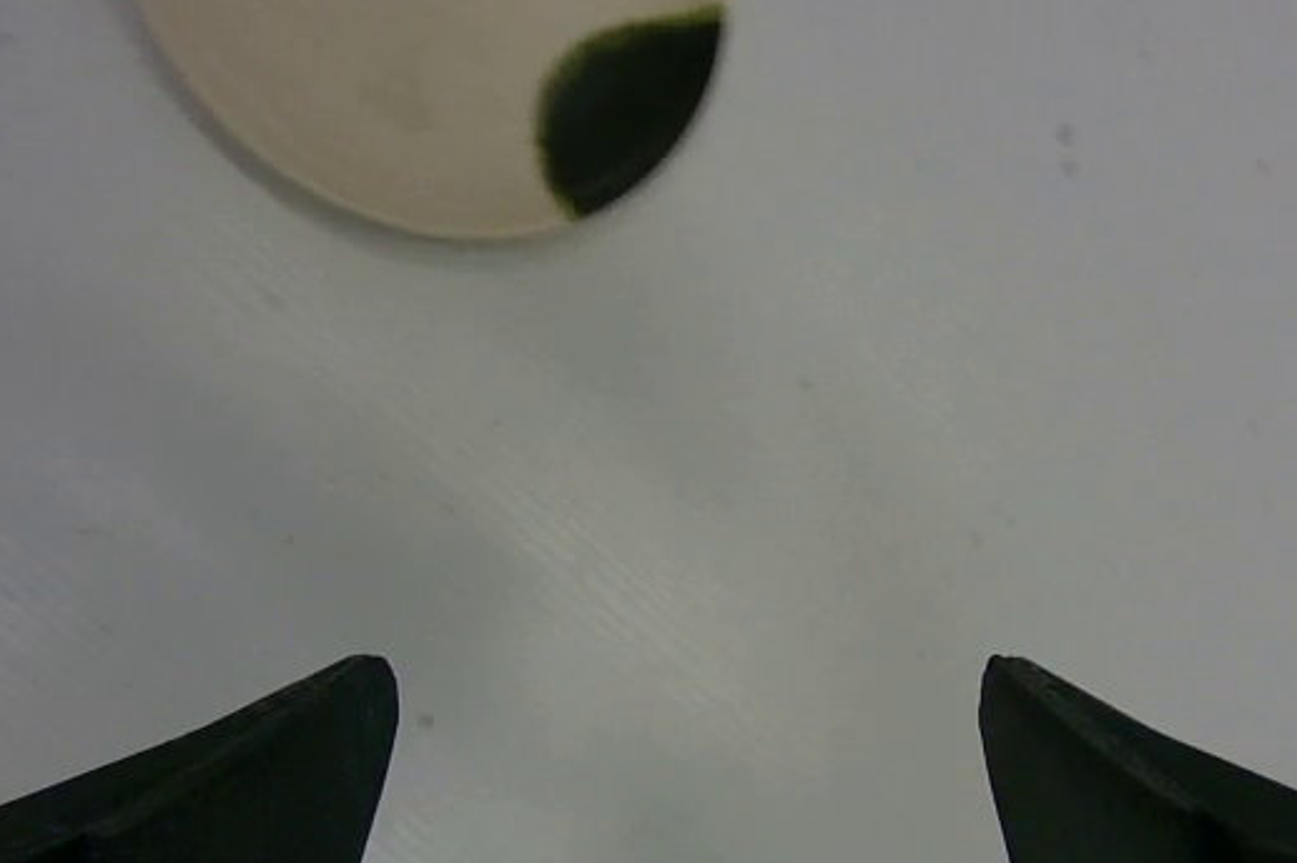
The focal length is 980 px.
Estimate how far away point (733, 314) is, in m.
0.302
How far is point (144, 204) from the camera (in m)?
0.237
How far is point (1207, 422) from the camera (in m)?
0.388
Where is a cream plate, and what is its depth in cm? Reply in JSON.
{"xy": [390, 84], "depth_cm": 25.3}
